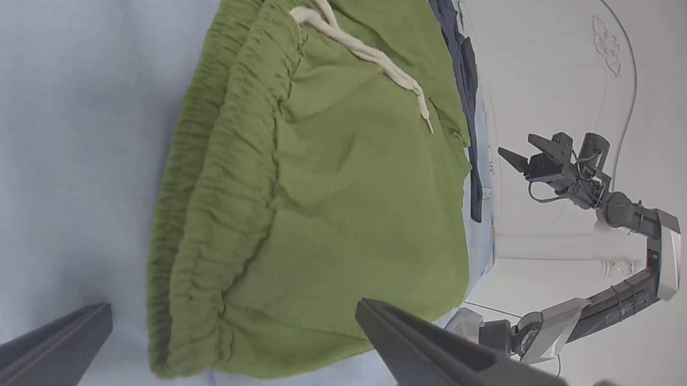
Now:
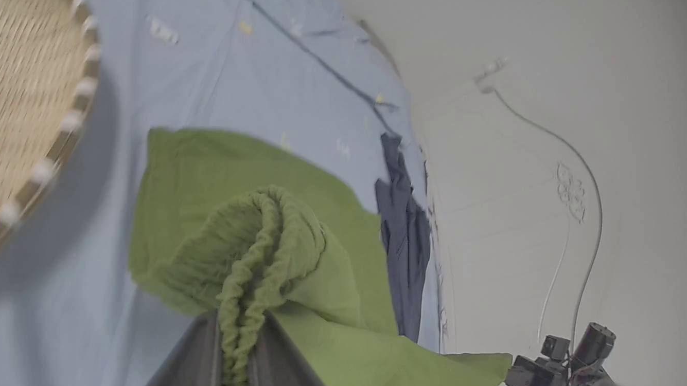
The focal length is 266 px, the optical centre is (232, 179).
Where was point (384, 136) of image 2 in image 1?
out of view
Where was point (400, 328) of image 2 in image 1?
[469, 137]
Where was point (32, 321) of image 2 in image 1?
out of view
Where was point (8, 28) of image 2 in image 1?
out of view
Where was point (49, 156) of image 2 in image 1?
moved
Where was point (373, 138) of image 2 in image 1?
out of view
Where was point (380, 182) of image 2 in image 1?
out of view
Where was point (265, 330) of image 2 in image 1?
on the gripper
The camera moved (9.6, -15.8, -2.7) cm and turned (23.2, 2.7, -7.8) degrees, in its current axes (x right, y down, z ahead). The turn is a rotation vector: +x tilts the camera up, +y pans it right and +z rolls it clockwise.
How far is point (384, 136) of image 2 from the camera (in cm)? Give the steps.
Match in image 1: out of view, so can't triangulate
Depth ≈ 73.9 cm
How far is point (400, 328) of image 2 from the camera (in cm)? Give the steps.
Match in image 1: (469, 137)
Lens distortion: too large to triangulate
Depth ≈ 45.2 cm
